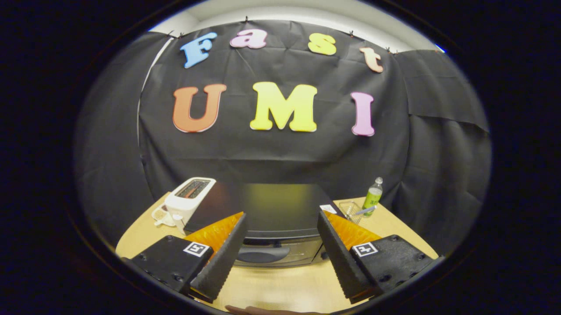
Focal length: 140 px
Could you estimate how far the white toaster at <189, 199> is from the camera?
The range from the camera to the white toaster at <189, 199> is 341 millimetres.

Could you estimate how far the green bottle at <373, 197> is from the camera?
The range from the camera to the green bottle at <373, 197> is 461 millimetres.

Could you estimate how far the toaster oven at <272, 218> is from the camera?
The range from the camera to the toaster oven at <272, 218> is 270 millimetres.

